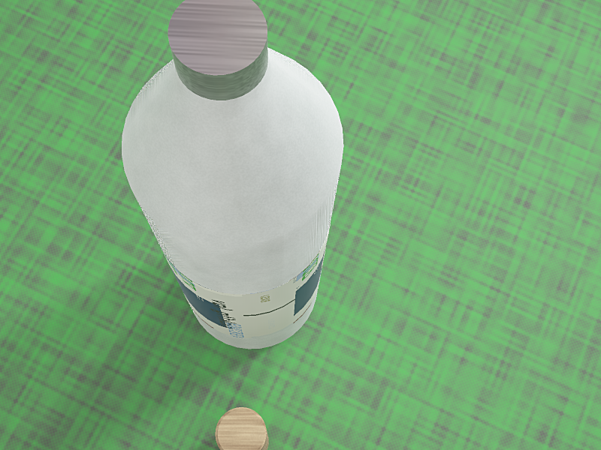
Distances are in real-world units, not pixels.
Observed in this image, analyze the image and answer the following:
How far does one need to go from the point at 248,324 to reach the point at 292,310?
0.086 ft

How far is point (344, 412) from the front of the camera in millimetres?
504

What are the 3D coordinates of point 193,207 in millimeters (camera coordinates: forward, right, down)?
(284, -39, -6)

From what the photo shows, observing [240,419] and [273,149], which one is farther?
[240,419]

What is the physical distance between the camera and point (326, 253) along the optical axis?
53.7 centimetres

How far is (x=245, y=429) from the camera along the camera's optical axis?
0.419 meters

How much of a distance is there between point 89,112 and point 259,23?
36.1 centimetres

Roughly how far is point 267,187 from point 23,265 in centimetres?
31.0

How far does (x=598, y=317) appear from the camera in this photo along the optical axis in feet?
1.731

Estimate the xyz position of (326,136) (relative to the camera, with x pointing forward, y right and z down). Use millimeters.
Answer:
(295, 10, -34)

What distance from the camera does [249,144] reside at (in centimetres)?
26.3

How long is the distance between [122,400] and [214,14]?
13.08 inches

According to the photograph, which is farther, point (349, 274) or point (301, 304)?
point (349, 274)

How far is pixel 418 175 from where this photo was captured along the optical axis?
1.830ft

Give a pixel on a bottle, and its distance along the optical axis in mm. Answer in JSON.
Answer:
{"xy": [236, 172], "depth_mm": 270}

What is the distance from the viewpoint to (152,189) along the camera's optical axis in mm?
290

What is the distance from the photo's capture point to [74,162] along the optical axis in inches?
21.84

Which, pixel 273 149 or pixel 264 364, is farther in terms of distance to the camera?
pixel 264 364
